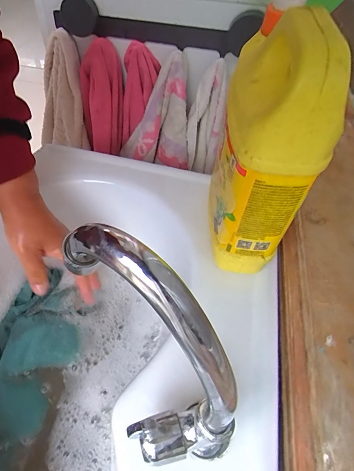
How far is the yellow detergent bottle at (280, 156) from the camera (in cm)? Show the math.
Endpoints: (304, 5), (253, 274)
Physical span ≈ 23.9 cm
Span in pixels = √((304 − 253)² + (274 − 5)²) = 274 px
Focal length ≈ 300 px
Depth = focal length × physical span / span in pixels = 300 × 23.9 / 274 = 26.2 cm
